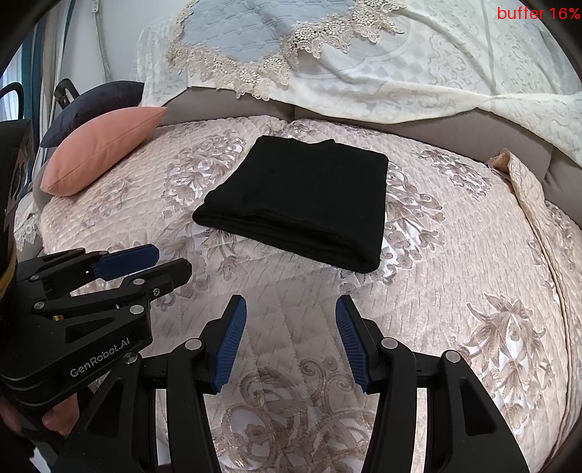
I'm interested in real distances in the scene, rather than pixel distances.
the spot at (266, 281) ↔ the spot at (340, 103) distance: 43.0cm
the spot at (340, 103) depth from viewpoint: 41.6cm
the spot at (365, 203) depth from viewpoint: 21.4cm
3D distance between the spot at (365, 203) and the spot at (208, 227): 17.7cm
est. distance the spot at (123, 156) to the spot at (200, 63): 34.9cm
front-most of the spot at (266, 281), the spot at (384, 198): The spot at (266, 281)
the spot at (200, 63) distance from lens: 45.6cm
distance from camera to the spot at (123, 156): 45.9cm
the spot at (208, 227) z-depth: 25.2cm
